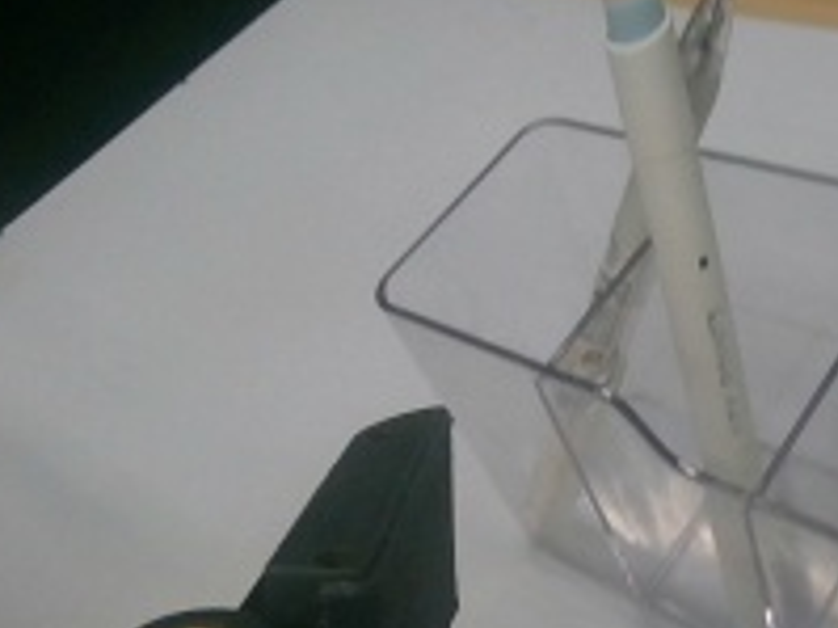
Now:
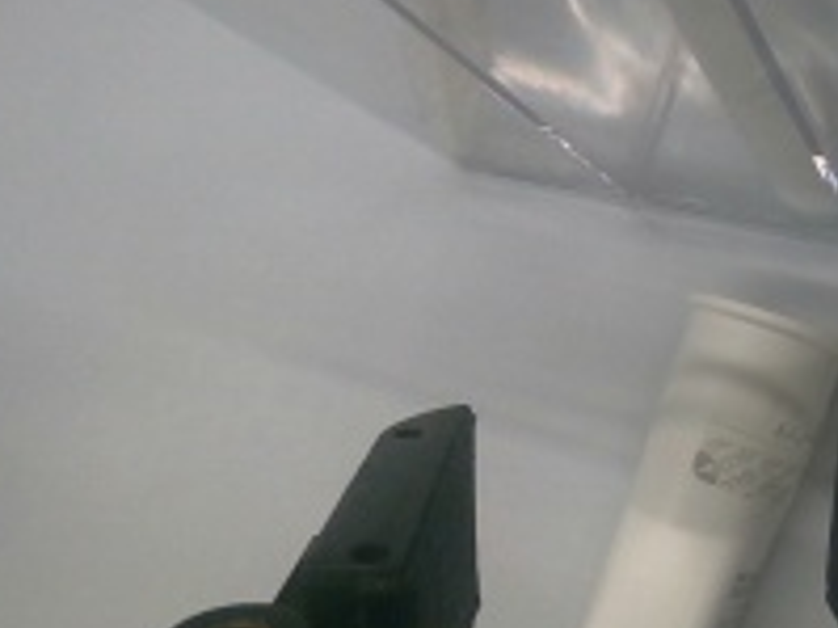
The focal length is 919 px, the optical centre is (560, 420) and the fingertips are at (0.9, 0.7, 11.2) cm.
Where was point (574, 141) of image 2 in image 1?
[623, 551]
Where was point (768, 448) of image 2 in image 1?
out of view
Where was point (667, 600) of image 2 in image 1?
out of view
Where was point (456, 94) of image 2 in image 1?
[557, 499]
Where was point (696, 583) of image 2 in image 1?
out of view
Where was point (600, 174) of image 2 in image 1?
[627, 577]
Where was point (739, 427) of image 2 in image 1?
out of view
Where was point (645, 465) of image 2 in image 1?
out of view
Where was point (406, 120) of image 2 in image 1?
[515, 503]
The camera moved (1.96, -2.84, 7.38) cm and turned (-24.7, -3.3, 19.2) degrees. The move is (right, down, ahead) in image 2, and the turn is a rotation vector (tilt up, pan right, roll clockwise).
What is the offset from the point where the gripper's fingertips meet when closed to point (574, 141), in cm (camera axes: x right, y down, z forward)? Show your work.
Same point in image 1: (623, 551)
Lens distortion: small
With the camera's turn undone = (623, 551) rotated by (24.7, 3.3, -19.2) degrees = (652, 114)
Disparity in x = 652 - 574 = 78 px
Pixels from centre = 652 - 560 = 92 px
Depth = (focal length * move right - pixels from centre * move ahead) / disparity = (919 * 1.96 - 92 * 7.38) / 78 = (1801.24 - 678.96) / 78 = 1122.28 / 78 = 14.4 cm
Right of the camera = (x - centre x) * depth / focal length = (574 - 560) * 14.4 / 919 = 0.2 cm
Down from the camera = (y - centre y) * depth / focal length = (141 - 420) * 14.4 / 919 = -4.4 cm
Offset = (right, down, depth) - fingertips = (0.2, -4.4, 14.4) - (0.9, 0.7, 11.2) = (-0.7, -5.1, 3.2) cm
Is that point where the fingertips would close? no
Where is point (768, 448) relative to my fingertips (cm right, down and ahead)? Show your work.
Same point in image 1: out of view, so can't triangulate
Depth ~ 13.0 cm
Right of the camera = (x - centre x) * depth / focal length = (768 - 560) * 13.0 / 919 = 2.9 cm
Down from the camera = (y - centre y) * depth / focal length = (448 - 420) * 13.0 / 919 = 0.4 cm
Offset = (right, down, depth) - fingertips = (2.9, 0.4, 13.0) - (0.9, 0.7, 11.2) = (2.0, -0.3, 1.8) cm
Is that point where the fingertips would close? no
